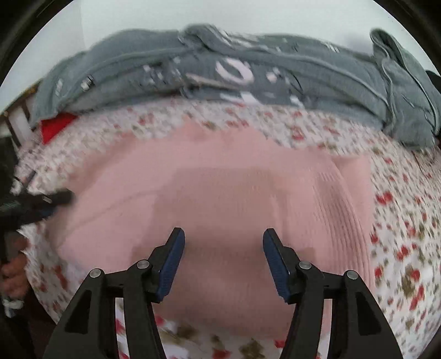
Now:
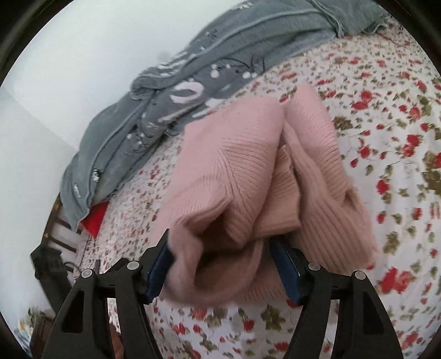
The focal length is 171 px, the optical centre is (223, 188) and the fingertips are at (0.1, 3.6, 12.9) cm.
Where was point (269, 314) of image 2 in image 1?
[250, 348]
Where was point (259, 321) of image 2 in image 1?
[235, 354]
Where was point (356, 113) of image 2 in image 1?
[377, 204]
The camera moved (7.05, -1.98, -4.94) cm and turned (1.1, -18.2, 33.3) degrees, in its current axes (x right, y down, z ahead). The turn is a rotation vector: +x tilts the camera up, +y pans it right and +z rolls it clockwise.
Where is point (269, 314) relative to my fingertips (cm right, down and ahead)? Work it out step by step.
Same point in image 1: (250, 348)
Lens distortion: too large to triangulate
Depth by eye: about 11.2 cm
Right of the camera: about 4.0 cm
Down from the camera: about 10.7 cm
Offset = (right, down, depth) - fingertips = (4.0, 10.7, 11.2) - (0.1, 3.6, 12.9) = (3.9, 7.1, -1.7) cm
Would the fingertips close on that exact spot? no
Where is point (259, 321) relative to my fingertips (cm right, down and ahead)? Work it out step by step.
Same point in image 1: (235, 354)
Lens distortion: too large to triangulate
Depth by eye: about 11.4 cm
Right of the camera: about 3.2 cm
Down from the camera: about 11.7 cm
Offset = (right, down, depth) - fingertips = (3.2, 11.7, 11.4) - (0.1, 3.6, 12.9) = (3.1, 8.1, -1.5) cm
Would the fingertips close on that exact spot? no
